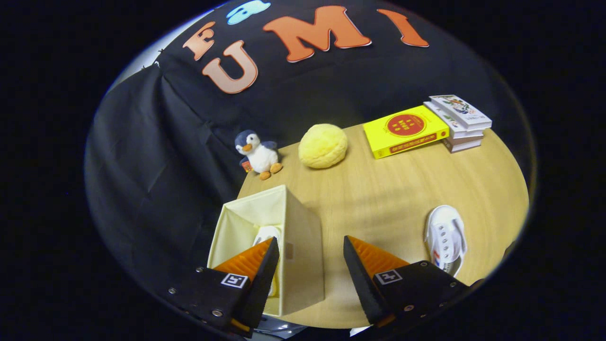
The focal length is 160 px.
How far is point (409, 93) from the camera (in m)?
0.45
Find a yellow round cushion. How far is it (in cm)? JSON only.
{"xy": [323, 146], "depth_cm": 42.8}
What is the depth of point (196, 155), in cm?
76.8
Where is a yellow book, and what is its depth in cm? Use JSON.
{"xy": [411, 128], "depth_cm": 36.5}
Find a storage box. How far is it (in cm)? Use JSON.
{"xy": [272, 207], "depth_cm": 29.6}
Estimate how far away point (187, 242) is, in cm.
60.8
